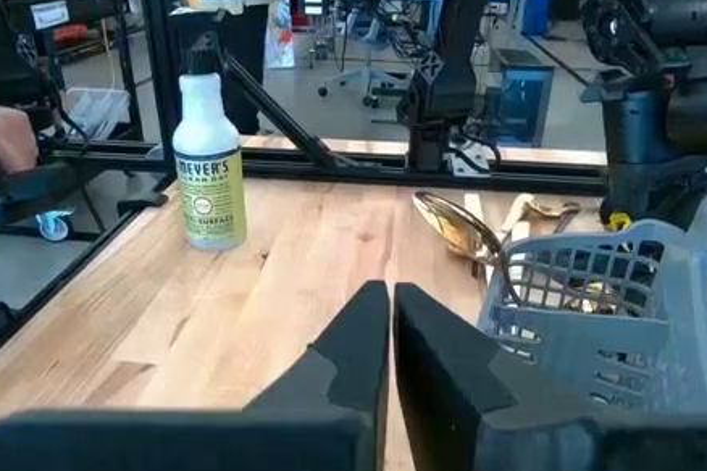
Q1. Estimate the camera's range to the bottle located at (x=207, y=139). Roughly is fine. Reply in plain English.
A1. The distance between the camera and the bottle located at (x=207, y=139) comes out to 20 inches.

Q2. How far is the bottle located at (x=207, y=139) displaced sideways from the gripper fingers? Roughly is fine. Reply in plain English.
A2. The sideways correction needed to align the end effector with the bottle located at (x=207, y=139) is 6 inches to the left.

